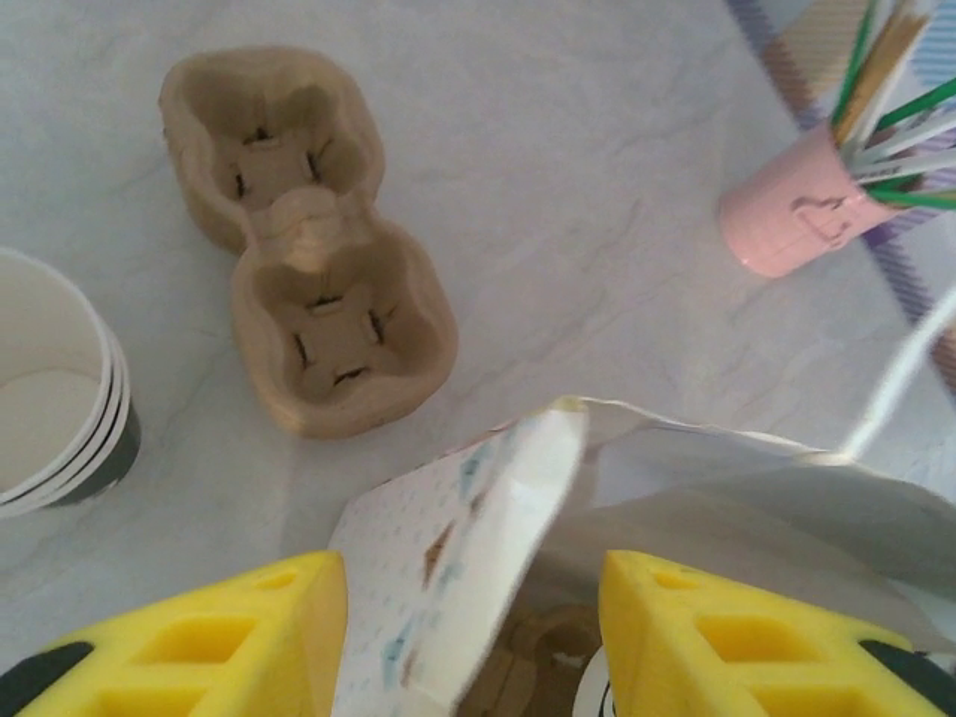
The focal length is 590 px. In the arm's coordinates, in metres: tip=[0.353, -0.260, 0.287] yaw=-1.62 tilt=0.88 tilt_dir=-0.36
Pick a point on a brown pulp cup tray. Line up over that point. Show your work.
Brown pulp cup tray: at (344, 321)
Spot straight below the gripper: (308, 588)
Offset right in the picture ~ 0.003 m
Offset up in the picture ~ 0.141 m
Picture right, in the arm's axes = (cos(yaw), sin(yaw)) = (cos(-1.62), sin(-1.62)) = (-0.049, -0.999)
Picture up, in the arm's axes = (-sin(yaw), cos(yaw)) = (0.999, -0.049)
Move = offset right * picture right + offset up * picture up = 0.003 * (-0.049, -0.999) + 0.141 * (0.999, -0.049) = (0.141, -0.010) m
Goal = tip + move = (0.353, -0.260) + (0.141, -0.010) = (0.494, -0.270) m
Distance to move = sqrt(0.141**2 + (-0.010)**2) = 0.141 m
Lined up to begin with (within 0.02 m)? 0.141 >= 0.02, so no
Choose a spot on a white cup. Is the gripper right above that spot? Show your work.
White cup: at (67, 417)
Spot straight below the gripper: (308, 588)
Offset right in the picture ~ -0.124 m
Offset up in the picture ~ 0.077 m
Picture right, in the arm's axes = (cos(yaw), sin(yaw)) = (cos(-1.62), sin(-1.62)) = (-0.049, -0.999)
Picture up, in the arm's axes = (-sin(yaw), cos(yaw)) = (0.999, -0.049)
Move = offset right * picture right + offset up * picture up = -0.124 * (-0.049, -0.999) + 0.077 * (0.999, -0.049) = (0.083, 0.120) m
Goal = tip + move = (0.353, -0.260) + (0.083, 0.120) = (0.436, -0.140) m
Distance to move = sqrt(0.083**2 + 0.120**2) = 0.146 m
Lined up (within 0.02 m)? 0.146 >= 0.02, so no
